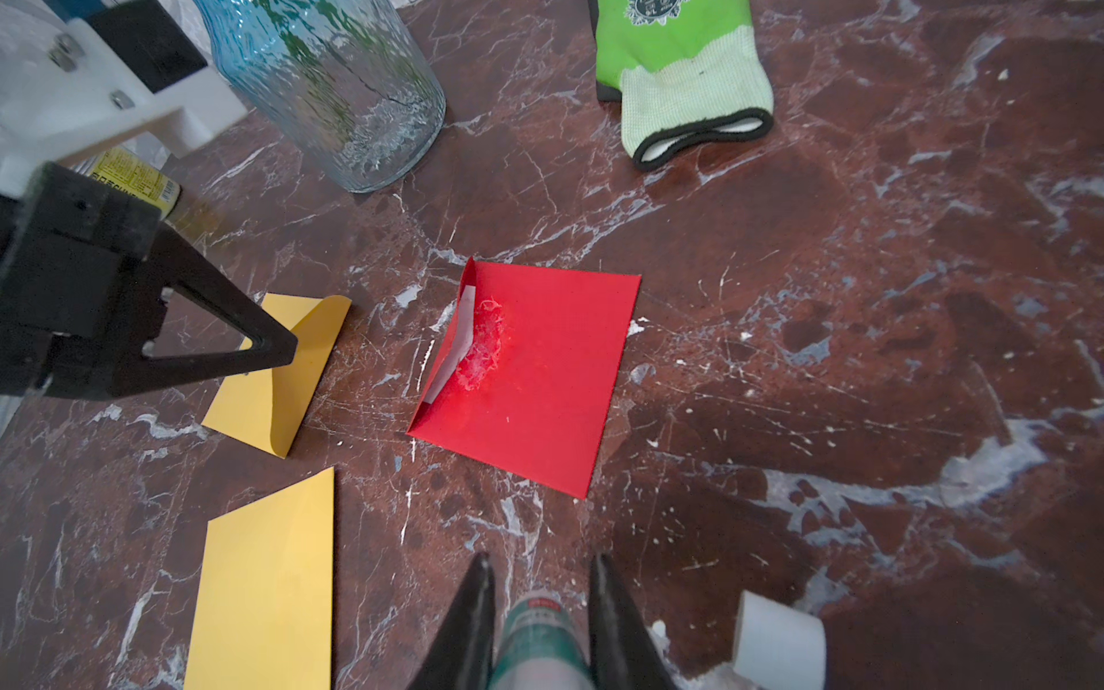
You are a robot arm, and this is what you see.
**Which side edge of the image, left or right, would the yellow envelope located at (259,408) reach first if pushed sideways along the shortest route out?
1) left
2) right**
1

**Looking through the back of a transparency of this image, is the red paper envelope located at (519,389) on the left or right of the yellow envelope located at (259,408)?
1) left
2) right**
1

